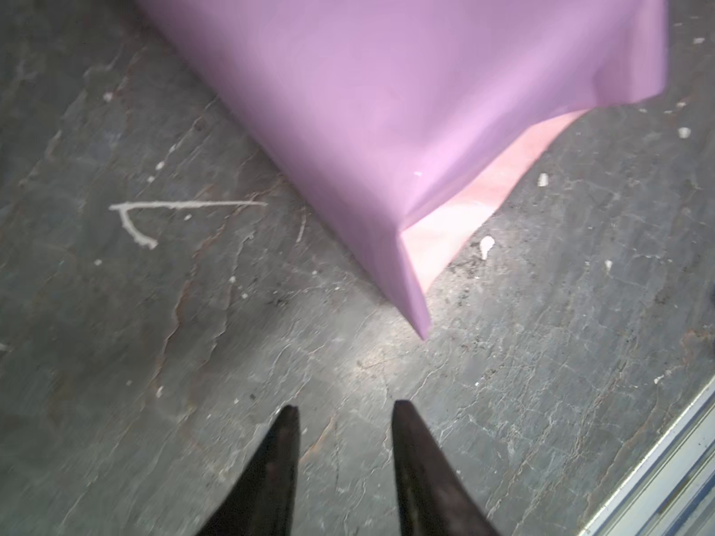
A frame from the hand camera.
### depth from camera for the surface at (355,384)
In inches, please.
~6.7 inches

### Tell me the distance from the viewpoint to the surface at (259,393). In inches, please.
~6.3 inches

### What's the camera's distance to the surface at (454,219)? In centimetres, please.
~17.4 centimetres

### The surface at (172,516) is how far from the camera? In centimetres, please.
~15.7 centimetres

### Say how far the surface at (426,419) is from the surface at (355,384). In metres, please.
~0.050 metres

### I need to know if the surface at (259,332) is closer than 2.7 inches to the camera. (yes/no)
no

